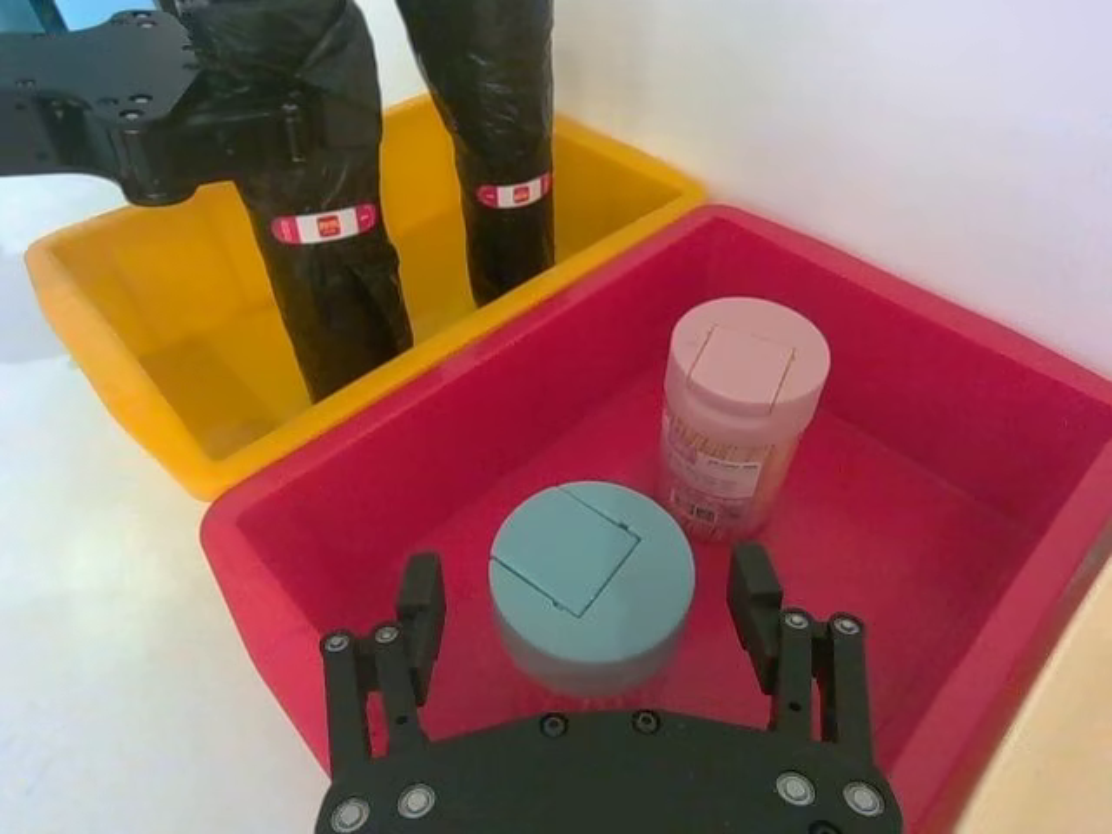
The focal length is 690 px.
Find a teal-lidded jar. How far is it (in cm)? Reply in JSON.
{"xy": [582, 563], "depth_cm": 16.0}
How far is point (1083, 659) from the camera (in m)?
0.22
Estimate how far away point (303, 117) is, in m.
0.20
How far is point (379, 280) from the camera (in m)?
0.26
